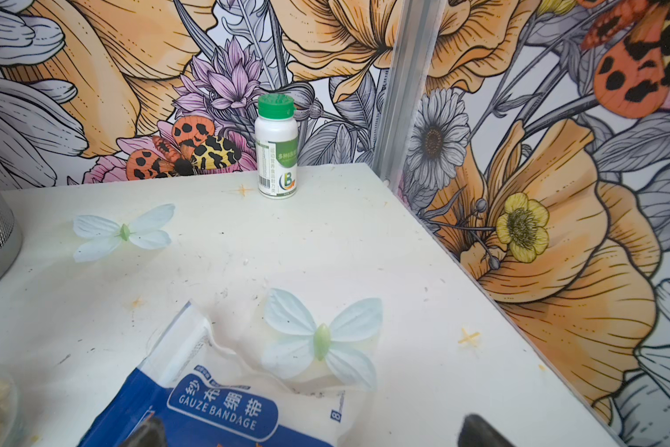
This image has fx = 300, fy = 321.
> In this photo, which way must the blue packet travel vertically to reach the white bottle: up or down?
Up.
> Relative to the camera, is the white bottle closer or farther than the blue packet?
Farther.
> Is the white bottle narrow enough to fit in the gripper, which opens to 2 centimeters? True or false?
False.
